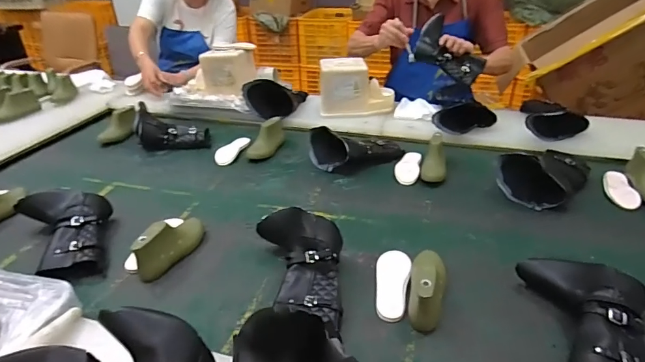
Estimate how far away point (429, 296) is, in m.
0.675
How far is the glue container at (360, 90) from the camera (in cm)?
135.2
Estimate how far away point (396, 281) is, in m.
0.740
